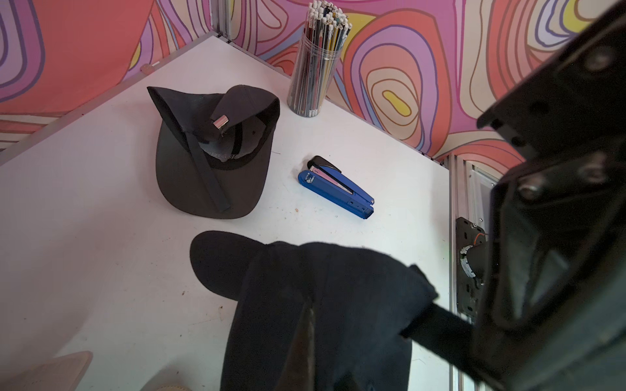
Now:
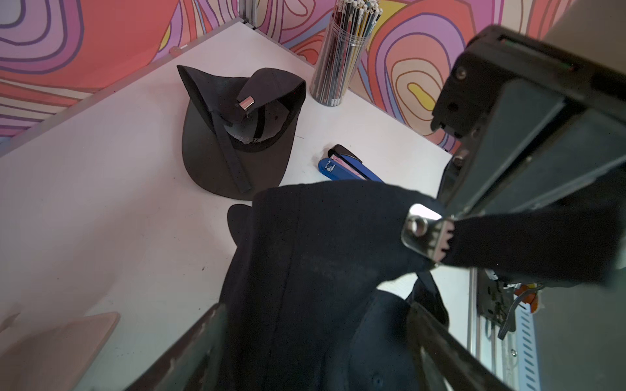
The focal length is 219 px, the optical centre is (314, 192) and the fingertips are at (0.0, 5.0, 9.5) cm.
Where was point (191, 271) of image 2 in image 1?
[169, 297]
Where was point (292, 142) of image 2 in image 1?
[269, 158]
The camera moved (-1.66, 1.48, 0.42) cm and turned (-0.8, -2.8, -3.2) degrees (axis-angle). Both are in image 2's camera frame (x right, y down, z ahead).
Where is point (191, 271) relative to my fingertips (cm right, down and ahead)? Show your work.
Same point in image 1: (169, 297)
Lens distortion: small, but non-square pixels can throw off triangulation
Depth by eye: about 28.9 cm
Right of the camera: about -16.3 cm
Down from the camera: about 9.8 cm
Offset = (right, down, depth) - fingertips = (-16.3, 9.8, 28.9) - (0.0, 5.0, 9.5) = (-16.3, 4.8, 19.4) cm
If I closed now, would that point be between the fingertips? no
